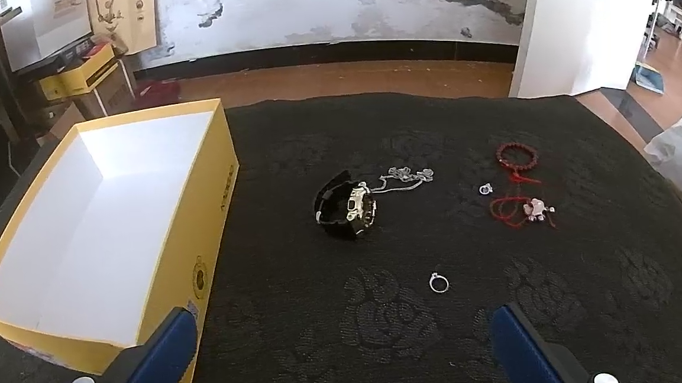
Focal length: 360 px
### As a diptych made by cutting this image in two, which panel omits the part of the box at (197, 236), right or left?
right

### After mirroring the image horizontally, which of the two has the larger x coordinate, the pink charm or the watch?
the watch

### In the camera's view, which way would the watch need to slide to line up with the pink charm: right or left?
right

